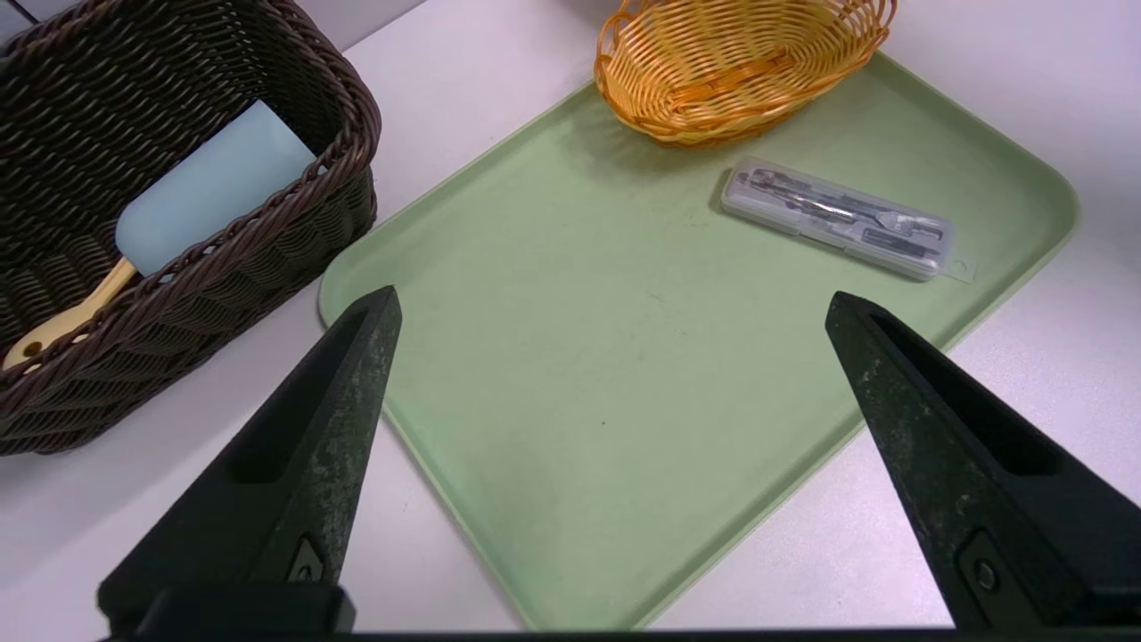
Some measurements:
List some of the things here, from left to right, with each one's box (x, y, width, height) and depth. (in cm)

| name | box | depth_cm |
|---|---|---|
| dark brown wicker basket | [0, 0, 380, 454] | 34.4 |
| green tray | [320, 56, 758, 573] | 31.9 |
| orange wicker basket | [595, 0, 301, 147] | 37.1 |

